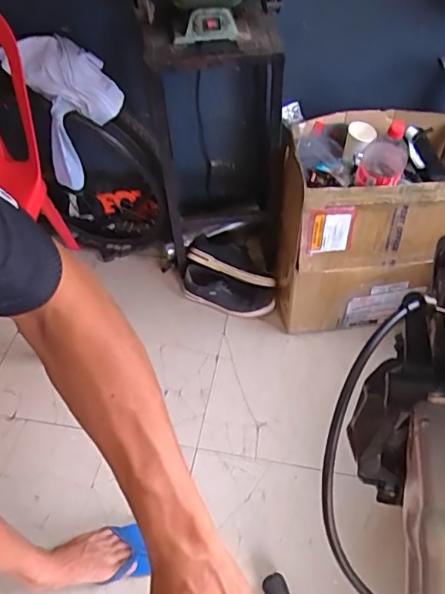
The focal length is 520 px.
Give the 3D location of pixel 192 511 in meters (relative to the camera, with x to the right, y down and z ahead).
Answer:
(-0.024, 0.172, 0.421)

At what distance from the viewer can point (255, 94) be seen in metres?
1.18

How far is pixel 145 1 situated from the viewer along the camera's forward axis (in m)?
0.97

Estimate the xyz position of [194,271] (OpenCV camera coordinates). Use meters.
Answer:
(-0.080, -0.073, 1.477)

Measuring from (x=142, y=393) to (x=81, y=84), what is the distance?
1011 mm

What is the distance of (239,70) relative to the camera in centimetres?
113.5

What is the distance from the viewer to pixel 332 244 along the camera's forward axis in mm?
1170

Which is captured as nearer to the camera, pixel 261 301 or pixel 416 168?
pixel 416 168

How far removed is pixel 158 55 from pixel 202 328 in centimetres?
71.3

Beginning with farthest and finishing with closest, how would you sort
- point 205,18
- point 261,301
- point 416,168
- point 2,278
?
point 261,301 → point 416,168 → point 205,18 → point 2,278

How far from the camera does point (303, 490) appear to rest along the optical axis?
1.22 metres

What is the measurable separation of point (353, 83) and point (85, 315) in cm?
117.0

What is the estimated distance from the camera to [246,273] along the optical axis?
1.43 m

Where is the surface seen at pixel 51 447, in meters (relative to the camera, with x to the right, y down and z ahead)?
(-0.427, 0.375, 1.317)

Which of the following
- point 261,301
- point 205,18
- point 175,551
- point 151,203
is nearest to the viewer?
point 175,551

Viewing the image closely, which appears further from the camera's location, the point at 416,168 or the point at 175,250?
the point at 175,250

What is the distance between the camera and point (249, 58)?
1.07m

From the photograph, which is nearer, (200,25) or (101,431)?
(101,431)

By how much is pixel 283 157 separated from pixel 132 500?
1011 mm

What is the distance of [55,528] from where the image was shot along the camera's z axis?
3.830 feet

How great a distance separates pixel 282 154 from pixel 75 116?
49.9cm

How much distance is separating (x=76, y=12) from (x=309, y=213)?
2.744ft

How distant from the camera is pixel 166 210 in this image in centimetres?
137.3
